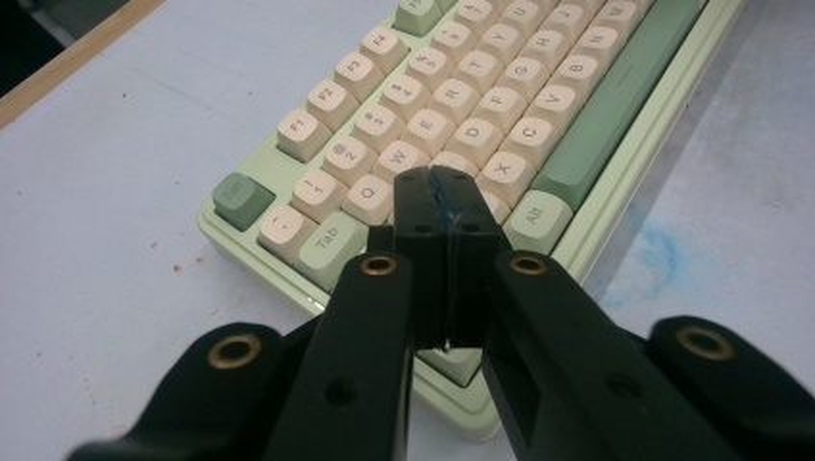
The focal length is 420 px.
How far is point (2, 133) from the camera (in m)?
0.298
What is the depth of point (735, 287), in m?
0.141
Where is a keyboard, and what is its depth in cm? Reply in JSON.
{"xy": [521, 91], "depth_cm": 16.9}
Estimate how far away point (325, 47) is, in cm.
26.4
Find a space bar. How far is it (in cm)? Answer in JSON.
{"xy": [568, 177], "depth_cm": 14.5}
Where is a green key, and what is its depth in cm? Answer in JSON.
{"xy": [241, 198], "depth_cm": 16.1}
